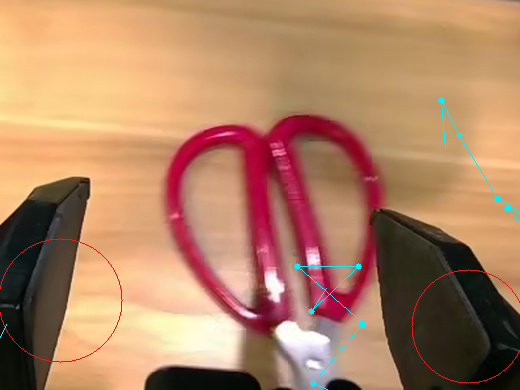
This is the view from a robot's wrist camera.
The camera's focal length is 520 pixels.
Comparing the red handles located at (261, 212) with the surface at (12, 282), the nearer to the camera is the surface at (12, 282).
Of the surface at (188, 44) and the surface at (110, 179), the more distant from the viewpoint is the surface at (188, 44).
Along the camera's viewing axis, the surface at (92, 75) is 22 cm out.
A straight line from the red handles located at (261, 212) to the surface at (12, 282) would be 13 cm long.
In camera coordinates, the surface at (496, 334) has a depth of 8 cm.
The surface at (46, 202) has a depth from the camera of 9 cm.
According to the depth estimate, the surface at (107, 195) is 20 cm from the camera.
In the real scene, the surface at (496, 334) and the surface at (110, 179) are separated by 16 cm, point to point.
